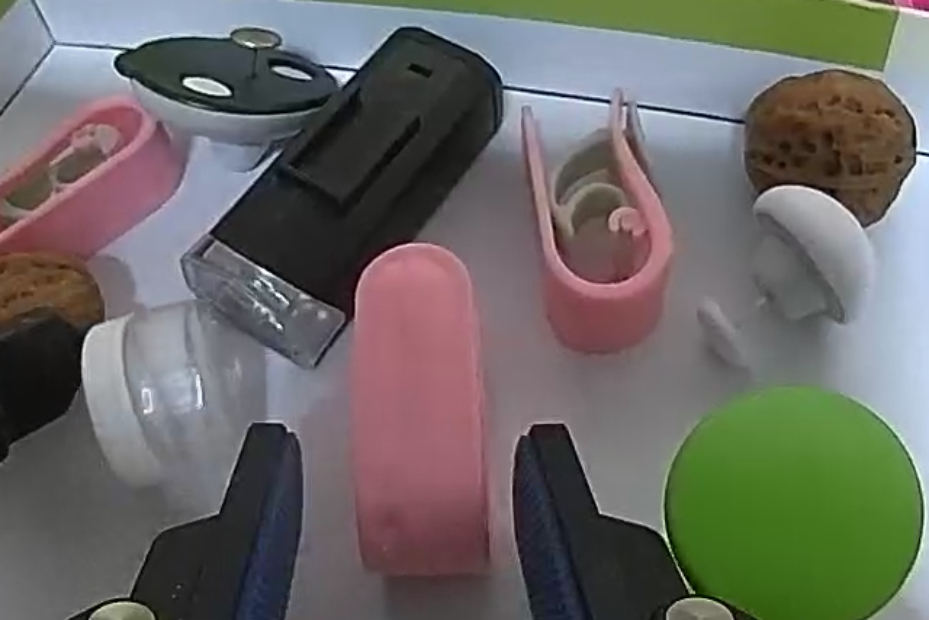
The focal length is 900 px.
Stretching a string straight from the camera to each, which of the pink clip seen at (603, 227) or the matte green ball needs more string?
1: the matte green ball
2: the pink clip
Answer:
2: the pink clip
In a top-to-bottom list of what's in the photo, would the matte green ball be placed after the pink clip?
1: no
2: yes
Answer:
2: yes
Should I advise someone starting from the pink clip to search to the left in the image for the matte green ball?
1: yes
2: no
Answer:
2: no
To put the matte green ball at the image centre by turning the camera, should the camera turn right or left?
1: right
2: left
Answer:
1: right
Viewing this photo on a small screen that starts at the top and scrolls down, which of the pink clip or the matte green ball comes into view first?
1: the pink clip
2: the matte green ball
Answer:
1: the pink clip
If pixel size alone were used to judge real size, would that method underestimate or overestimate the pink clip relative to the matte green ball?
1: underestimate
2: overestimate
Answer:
1: underestimate
